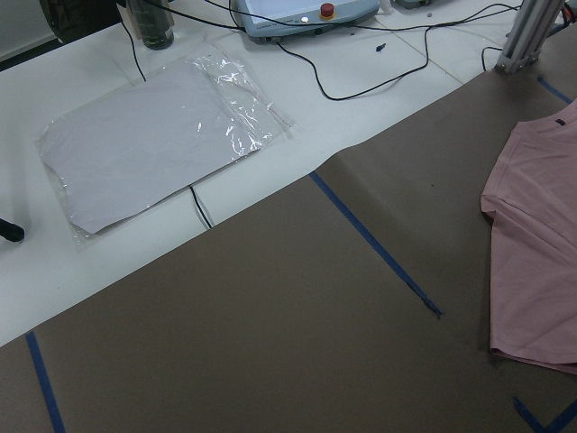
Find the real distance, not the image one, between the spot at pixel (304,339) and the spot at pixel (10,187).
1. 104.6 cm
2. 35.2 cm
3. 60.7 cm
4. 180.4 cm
3
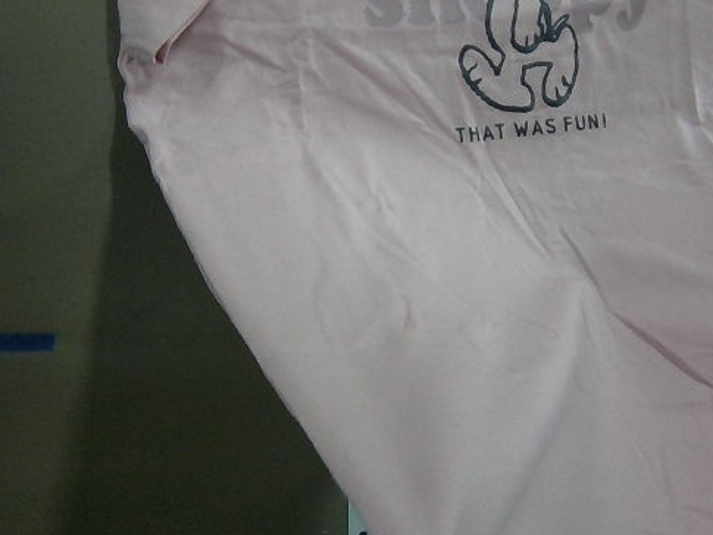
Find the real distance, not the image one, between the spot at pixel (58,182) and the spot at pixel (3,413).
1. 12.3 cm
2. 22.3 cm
1
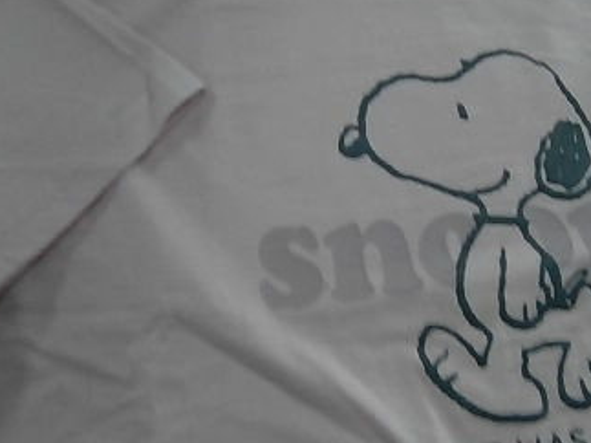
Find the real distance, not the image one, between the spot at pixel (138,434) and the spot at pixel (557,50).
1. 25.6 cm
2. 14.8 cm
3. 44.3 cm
1
